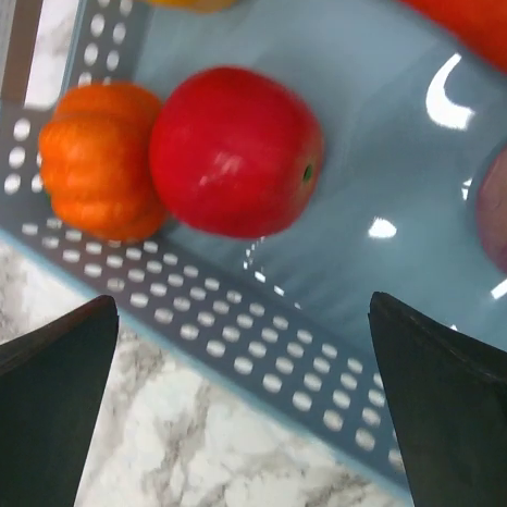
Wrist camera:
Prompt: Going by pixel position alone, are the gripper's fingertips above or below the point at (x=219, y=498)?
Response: In the 2D image, the gripper's fingertips are above the point at (x=219, y=498).

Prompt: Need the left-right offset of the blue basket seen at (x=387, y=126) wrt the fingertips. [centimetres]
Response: Around 7.0 cm to the right.

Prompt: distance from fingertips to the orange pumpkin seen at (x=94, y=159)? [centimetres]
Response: Approximately 10.2 cm.

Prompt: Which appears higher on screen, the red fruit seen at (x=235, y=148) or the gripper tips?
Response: In the photo, the red fruit seen at (x=235, y=148) appears higher than the gripper tips.

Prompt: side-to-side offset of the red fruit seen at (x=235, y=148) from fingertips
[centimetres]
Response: About 0.3 cm to the left.

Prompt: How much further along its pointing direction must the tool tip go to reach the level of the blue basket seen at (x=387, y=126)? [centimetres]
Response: 10.1 cm more.

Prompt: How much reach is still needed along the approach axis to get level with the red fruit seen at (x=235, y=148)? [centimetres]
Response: Looks like 5.6 cm.

